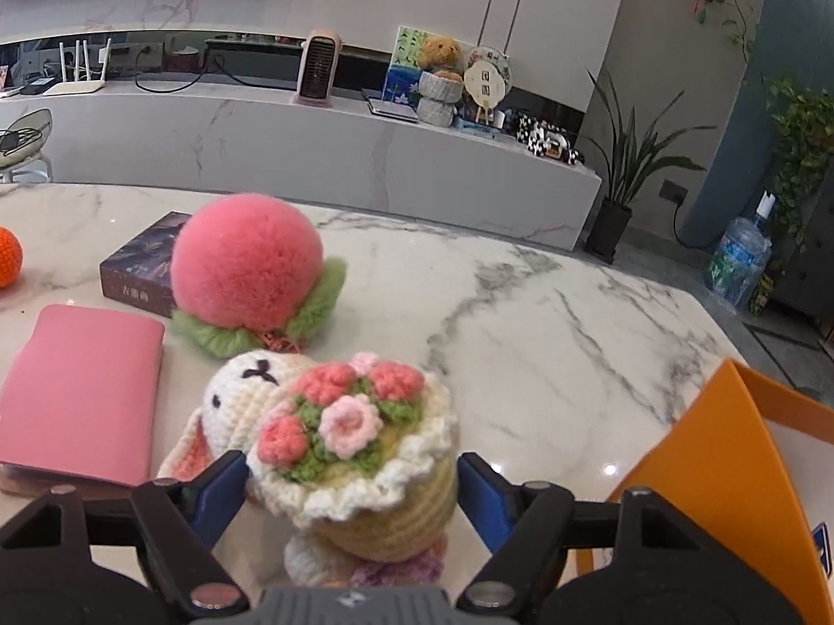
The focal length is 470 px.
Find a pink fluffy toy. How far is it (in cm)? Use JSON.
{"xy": [253, 278], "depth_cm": 21.2}
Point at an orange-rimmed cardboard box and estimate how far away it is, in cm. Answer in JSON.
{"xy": [746, 465], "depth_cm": 9.6}
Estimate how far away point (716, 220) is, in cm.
168.2
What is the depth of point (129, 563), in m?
0.140
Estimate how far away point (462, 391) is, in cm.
25.3
